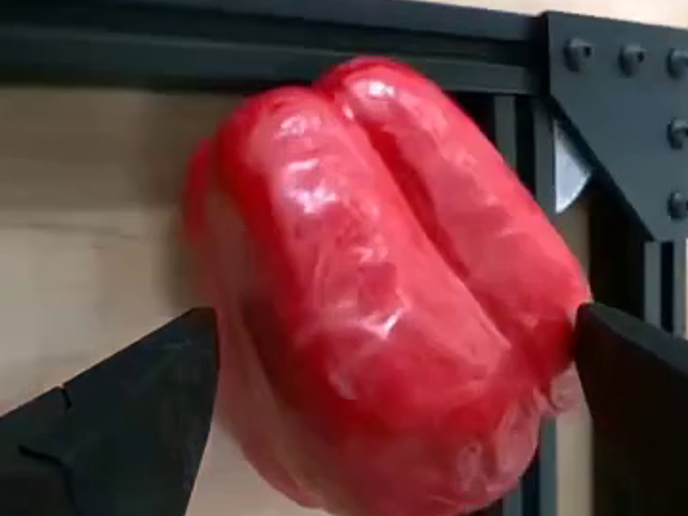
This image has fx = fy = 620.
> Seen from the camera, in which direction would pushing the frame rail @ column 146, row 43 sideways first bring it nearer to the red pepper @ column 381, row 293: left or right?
right
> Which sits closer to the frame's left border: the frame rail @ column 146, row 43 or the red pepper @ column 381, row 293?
the frame rail
